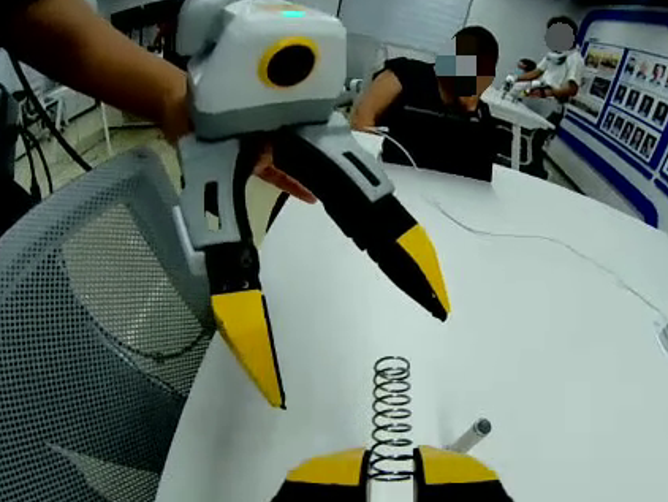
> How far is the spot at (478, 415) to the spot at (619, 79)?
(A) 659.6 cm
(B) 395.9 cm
B
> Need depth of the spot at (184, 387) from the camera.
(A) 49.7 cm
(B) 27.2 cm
B
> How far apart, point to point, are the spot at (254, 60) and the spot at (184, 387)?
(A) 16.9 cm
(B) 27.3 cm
B
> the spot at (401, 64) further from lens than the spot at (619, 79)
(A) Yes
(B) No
B
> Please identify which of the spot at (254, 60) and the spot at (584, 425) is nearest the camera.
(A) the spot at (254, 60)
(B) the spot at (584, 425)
A
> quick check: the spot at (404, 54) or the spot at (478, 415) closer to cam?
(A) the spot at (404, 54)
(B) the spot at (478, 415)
B
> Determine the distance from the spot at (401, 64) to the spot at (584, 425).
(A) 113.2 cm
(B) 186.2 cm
A
